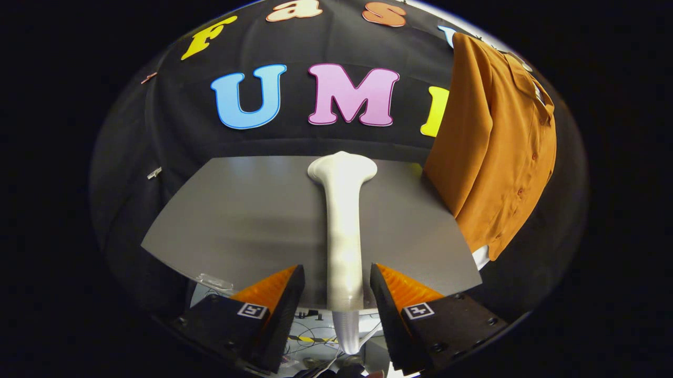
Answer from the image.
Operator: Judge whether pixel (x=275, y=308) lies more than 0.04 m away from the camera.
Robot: yes
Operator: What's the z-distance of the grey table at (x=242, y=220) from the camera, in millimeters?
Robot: It's roughly 211 mm from the lens.
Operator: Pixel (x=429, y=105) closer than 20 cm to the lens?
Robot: no
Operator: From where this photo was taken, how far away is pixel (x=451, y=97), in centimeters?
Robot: 18.9 cm from the camera.
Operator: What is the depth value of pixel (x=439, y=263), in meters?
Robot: I'd say 0.169 m.
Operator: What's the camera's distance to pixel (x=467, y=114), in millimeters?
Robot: 158 mm, roughly.
